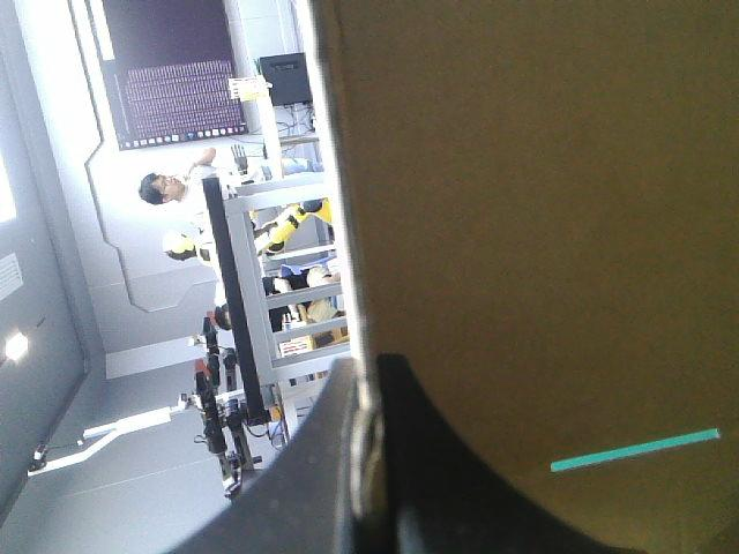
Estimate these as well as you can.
Operator: Depth reading at point x=196, y=504? Answer in metres. Return JSON.
Robot: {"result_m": 3.47}
Operator: Depth reading at point x=251, y=203? Answer in metres. Return JSON.
Robot: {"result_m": 1.82}
Operator: Depth reading at point x=241, y=353? Answer in metres. Return JSON.
Robot: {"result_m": 1.89}
Operator: Depth reading at point x=158, y=387? Answer in metres. Return JSON.
Robot: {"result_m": 4.69}
Operator: Depth reading at point x=284, y=362? Answer in metres. Return JSON.
Robot: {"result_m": 1.97}
